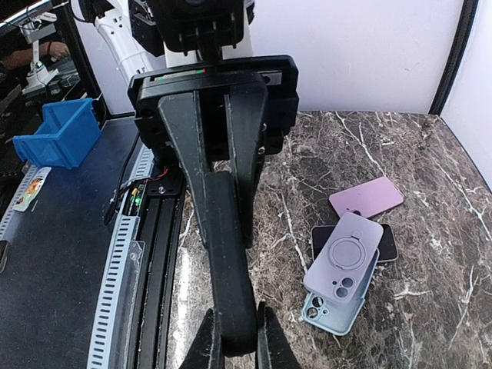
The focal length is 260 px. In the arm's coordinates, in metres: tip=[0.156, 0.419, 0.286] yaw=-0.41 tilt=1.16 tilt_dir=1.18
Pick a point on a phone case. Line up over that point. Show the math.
Phone case: pixel (335, 318)
Where the gripper would land: (239, 319)
Gap right in the image ≈ 0.120 m
Gap up in the image ≈ 0.047 m
Image right, in the arm's axes = (cos(yaw), sin(yaw)) = (cos(-0.41), sin(-0.41)) = (0.917, -0.399)
Image up, in the arm's axes = (-sin(yaw), cos(yaw)) = (0.399, 0.917)
Move = gap right × image right + gap up × image up = 0.120 × (0.917, -0.399) + 0.047 × (0.399, 0.917) = (0.129, -0.005) m
New position = tip + move = (0.156, 0.419) + (0.129, -0.005) = (0.285, 0.414) m
Distance to move = √(0.129² + (-0.005)²) = 0.129 m
Already lined up (within 0.02 m)? 0.129 ≥ 0.02, so no
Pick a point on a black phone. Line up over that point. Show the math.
Black phone: pixel (320, 234)
Where the gripper would land: (239, 319)
Gap right in the image ≈ 0.117 m
Gap up in the image ≈ 0.187 m
Image right, in the arm's axes = (cos(yaw), sin(yaw)) = (cos(-0.41), sin(-0.41)) = (0.917, -0.399)
Image up, in the arm's axes = (-sin(yaw), cos(yaw)) = (0.399, 0.917)
Move = gap right × image right + gap up × image up = 0.117 × (0.917, -0.399) + 0.187 × (0.399, 0.917) = (0.182, 0.125) m
New position = tip + move = (0.156, 0.419) + (0.182, 0.125) = (0.338, 0.544) m
Distance to move = √(0.182² + 0.125²) = 0.221 m
Already lined up (within 0.02 m)? 0.221 ≥ 0.02, so no
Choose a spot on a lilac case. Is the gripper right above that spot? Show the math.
Lilac case: pixel (374, 196)
Where the gripper would land: (239, 319)
Gap right in the image ≈ 0.239 m
Gap up in the image ≈ 0.256 m
Image right, in the arm's axes = (cos(yaw), sin(yaw)) = (cos(-0.41), sin(-0.41)) = (0.917, -0.399)
Image up, in the arm's axes = (-sin(yaw), cos(yaw)) = (0.399, 0.917)
Move = gap right × image right + gap up × image up = 0.239 × (0.917, -0.399) + 0.256 × (0.399, 0.917) = (0.321, 0.139) m
New position = tip + move = (0.156, 0.419) + (0.321, 0.139) = (0.477, 0.558) m
Distance to move = √(0.321² + 0.139²) = 0.350 m
Lined up (within 0.02 m)? 0.350 ≥ 0.02, so no
